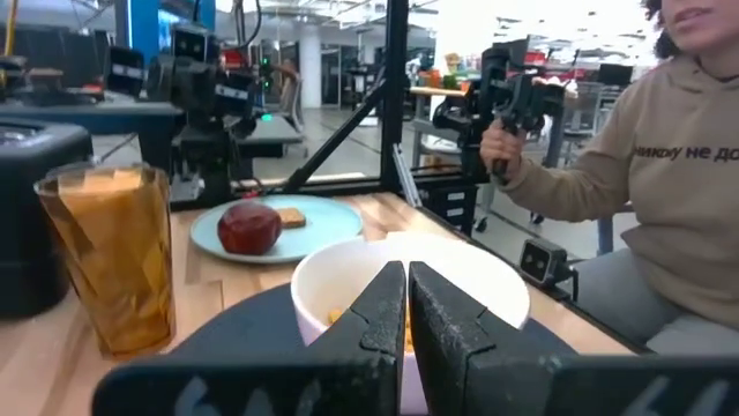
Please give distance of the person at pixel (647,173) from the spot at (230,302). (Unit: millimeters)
~629 millimetres
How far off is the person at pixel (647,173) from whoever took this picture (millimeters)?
~576 millimetres
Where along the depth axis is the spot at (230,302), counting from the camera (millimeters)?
~418 millimetres
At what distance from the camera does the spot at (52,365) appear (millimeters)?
~317 millimetres
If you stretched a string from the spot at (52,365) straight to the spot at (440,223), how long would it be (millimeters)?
~543 millimetres
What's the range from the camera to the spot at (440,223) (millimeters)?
~672 millimetres
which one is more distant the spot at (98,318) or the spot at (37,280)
The spot at (37,280)
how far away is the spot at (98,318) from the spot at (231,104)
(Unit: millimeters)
~333 millimetres
